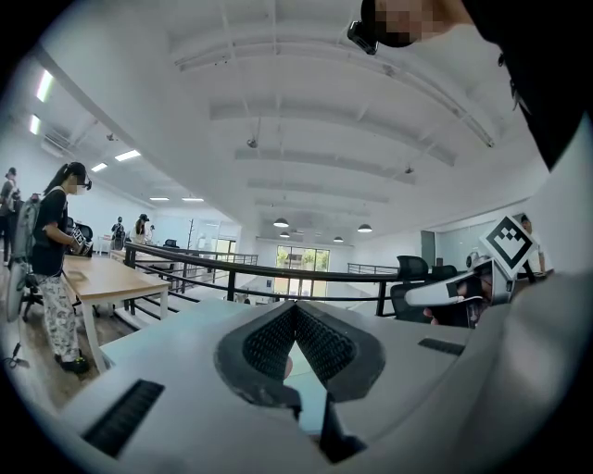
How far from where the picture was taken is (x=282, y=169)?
13.925 ft

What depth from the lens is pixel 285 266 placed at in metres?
7.057

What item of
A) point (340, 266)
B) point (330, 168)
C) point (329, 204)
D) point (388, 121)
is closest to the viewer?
point (388, 121)

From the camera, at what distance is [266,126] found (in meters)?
2.630

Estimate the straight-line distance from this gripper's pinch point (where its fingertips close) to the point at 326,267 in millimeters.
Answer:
7309

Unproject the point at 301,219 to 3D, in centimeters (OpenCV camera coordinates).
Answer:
(38.8, -70.7, 717.2)

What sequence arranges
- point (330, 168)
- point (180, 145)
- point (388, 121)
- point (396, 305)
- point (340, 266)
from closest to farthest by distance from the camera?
point (396, 305)
point (180, 145)
point (388, 121)
point (330, 168)
point (340, 266)

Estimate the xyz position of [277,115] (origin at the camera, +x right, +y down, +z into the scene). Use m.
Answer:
(-0.301, -2.165, 2.099)

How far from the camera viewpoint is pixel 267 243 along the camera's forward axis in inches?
286.14

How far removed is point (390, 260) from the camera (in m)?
5.113

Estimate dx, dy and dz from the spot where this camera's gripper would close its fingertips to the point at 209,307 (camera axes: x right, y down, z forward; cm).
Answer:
(-53.4, 41.3, 62.9)

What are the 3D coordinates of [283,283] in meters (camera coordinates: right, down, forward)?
(-0.698, 3.200, 8.571)

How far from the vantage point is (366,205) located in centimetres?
567.2

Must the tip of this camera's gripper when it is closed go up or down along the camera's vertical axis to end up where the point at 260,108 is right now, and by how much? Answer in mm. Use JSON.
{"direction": "up", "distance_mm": 2379}

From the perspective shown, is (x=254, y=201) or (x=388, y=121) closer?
(x=388, y=121)

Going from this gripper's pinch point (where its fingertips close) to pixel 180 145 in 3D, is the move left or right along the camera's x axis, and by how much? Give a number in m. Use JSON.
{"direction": "left", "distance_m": 1.948}

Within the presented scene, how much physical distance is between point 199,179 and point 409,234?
684.5 cm

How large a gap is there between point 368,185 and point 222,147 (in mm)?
4735

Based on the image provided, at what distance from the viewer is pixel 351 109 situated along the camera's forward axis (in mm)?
1967

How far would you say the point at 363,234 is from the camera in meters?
6.791

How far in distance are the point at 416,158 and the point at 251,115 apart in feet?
13.449

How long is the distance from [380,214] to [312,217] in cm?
330.1

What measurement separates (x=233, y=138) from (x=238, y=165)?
1.182 meters

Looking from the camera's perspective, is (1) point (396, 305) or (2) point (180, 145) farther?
(2) point (180, 145)

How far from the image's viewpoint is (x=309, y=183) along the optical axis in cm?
494.7

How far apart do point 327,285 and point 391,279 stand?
7014 millimetres
